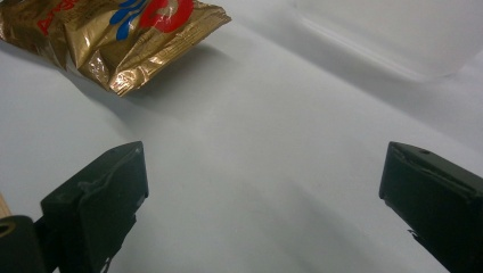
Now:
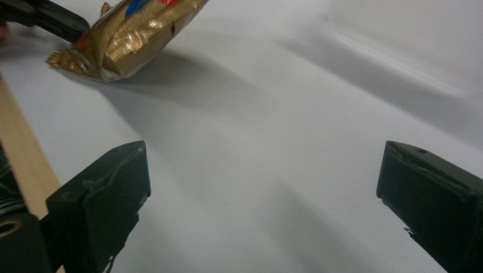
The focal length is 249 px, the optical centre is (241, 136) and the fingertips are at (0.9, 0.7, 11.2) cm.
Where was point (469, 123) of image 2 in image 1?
[431, 107]
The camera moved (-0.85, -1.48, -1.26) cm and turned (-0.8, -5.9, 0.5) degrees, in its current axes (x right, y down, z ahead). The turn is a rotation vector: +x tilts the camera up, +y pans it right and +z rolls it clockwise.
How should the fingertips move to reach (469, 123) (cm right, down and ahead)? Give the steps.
Same point in image 1: (431, 107)
Lens distortion: small
With the camera's turn undone = (431, 107) rotated by (0.8, 5.9, -0.5) degrees = (475, 99)
Parallax in y = 99 − 123 = -24 px
Pixels from centre = 99 − 136 = -37 px
Depth = (focal length × move down − pixels from centre × move ahead) ÷ parallax = (249 × (-1.48) − (-37) × (-1.26)) ÷ (-24) = (-368.52 − 46.62) ÷ (-24) = -415.14 ÷ (-24) = 17.3 cm
Right of the camera ≈ 16.1 cm
Down from the camera ≈ -0.9 cm
Offset = (right, down, depth) − fingertips = (16.1, -0.9, 17.3) − (0.9, 0.7, 11.2) = (15.2, -1.6, 6.1) cm
Is that point where the fingertips would close? no
